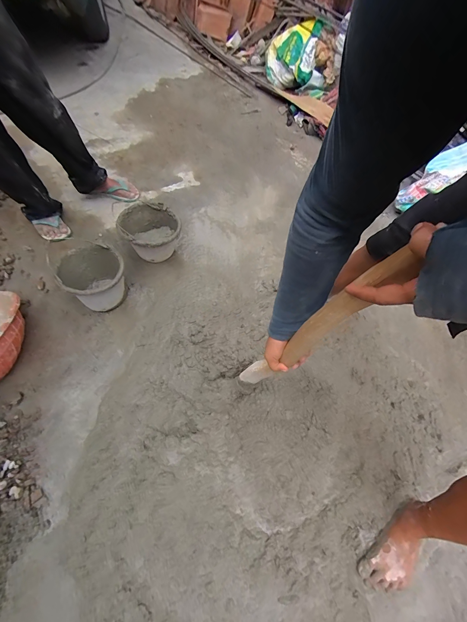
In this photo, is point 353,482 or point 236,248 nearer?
point 353,482

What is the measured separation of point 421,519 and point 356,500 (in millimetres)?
134

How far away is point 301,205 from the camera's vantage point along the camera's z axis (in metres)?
0.377

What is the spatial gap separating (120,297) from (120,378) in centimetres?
30.1

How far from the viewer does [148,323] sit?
0.999m

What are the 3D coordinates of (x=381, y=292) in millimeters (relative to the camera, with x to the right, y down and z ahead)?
(146, -18, 272)

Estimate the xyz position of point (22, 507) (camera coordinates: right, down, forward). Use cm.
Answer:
(-55.3, 51.4, 72.5)

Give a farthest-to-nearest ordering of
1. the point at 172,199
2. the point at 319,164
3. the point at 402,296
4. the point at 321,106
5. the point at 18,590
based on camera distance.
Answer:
the point at 321,106 > the point at 172,199 > the point at 18,590 > the point at 319,164 > the point at 402,296

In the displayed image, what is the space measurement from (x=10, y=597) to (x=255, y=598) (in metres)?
0.581

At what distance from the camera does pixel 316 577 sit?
623 millimetres

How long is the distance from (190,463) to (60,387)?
0.494 metres

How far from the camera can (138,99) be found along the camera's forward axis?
1.739 m

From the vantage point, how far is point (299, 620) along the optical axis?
23.40 inches

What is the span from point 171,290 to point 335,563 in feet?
3.079

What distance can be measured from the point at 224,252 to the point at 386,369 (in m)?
0.777

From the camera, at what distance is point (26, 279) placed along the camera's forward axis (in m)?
1.105

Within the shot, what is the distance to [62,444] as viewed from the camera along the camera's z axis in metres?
0.817

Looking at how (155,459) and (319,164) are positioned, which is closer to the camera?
(319,164)

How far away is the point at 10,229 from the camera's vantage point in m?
1.215

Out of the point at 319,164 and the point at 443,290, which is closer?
the point at 443,290

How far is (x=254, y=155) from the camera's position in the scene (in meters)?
1.559

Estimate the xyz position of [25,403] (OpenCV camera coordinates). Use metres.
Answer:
(-0.653, 0.292, 0.869)

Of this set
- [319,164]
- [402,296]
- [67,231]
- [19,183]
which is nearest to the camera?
[402,296]
